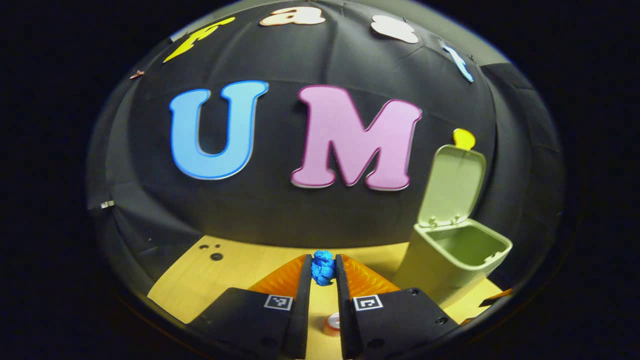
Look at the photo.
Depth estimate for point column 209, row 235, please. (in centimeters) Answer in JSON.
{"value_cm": 55.2}
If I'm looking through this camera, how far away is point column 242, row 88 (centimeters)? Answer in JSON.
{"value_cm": 33.3}
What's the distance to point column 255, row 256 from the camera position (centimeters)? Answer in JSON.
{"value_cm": 51.7}
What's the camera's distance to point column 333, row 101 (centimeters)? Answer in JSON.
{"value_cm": 36.2}
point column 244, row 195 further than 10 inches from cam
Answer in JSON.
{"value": true}
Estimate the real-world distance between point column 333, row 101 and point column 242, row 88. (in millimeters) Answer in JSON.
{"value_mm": 265}
